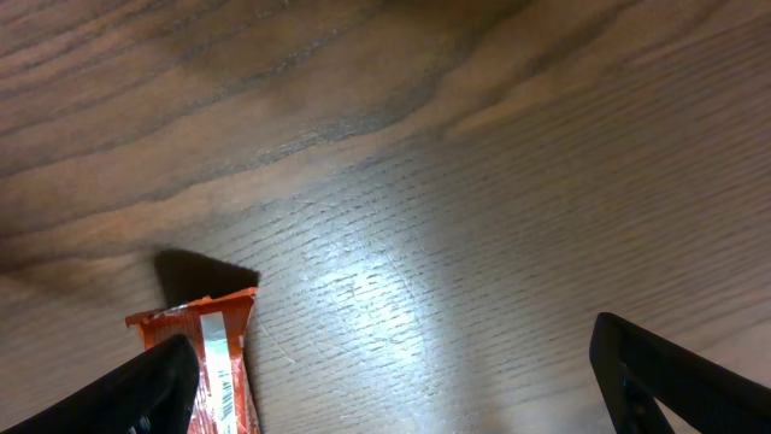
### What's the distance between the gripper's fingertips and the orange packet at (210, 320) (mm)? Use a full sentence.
The orange packet at (210, 320) lies roughly 108 mm from the fingertips.

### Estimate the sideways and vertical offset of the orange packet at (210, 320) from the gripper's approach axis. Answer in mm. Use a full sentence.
To line the gripper up with the orange packet at (210, 320) in its own frame, it should move 76 mm left and 42 mm down.

